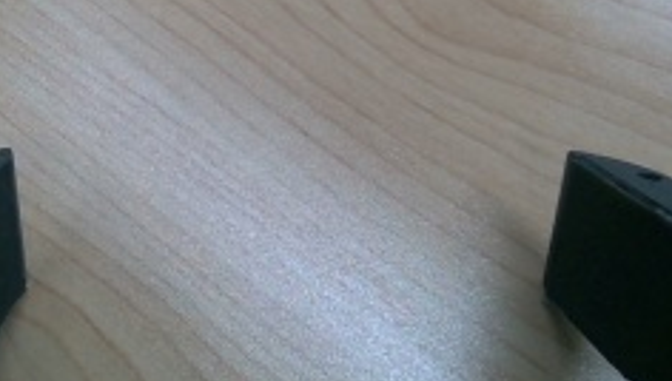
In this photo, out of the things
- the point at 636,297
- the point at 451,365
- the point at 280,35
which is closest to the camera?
the point at 636,297

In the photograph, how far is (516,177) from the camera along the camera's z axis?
0.117m

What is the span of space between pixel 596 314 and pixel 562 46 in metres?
0.063

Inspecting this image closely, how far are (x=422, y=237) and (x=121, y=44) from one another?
2.66 inches

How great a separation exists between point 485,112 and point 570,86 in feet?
0.060

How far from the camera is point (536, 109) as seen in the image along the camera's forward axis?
0.404ft

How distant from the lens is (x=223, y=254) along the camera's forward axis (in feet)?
0.336

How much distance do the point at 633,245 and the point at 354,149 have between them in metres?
0.048

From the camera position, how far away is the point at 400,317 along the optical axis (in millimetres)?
103

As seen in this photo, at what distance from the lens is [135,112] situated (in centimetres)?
11.0

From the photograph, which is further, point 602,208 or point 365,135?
point 365,135

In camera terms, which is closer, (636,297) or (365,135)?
(636,297)

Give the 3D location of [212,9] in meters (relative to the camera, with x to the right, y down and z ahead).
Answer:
(-0.025, -0.037, 0.122)

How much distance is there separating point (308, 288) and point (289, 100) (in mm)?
36

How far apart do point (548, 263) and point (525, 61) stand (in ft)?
0.143

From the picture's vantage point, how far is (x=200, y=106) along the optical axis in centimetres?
11.3

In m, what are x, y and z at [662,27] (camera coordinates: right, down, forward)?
(0.065, -0.034, 0.136)

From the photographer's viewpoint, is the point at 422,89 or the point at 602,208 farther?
the point at 422,89

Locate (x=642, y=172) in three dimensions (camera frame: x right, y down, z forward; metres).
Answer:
(0.039, -0.003, 0.087)

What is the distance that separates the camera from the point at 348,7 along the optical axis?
0.417 feet

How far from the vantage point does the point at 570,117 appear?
12.3 centimetres

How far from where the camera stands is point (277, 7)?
0.409 ft

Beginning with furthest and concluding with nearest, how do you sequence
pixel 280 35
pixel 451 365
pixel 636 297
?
1. pixel 280 35
2. pixel 451 365
3. pixel 636 297
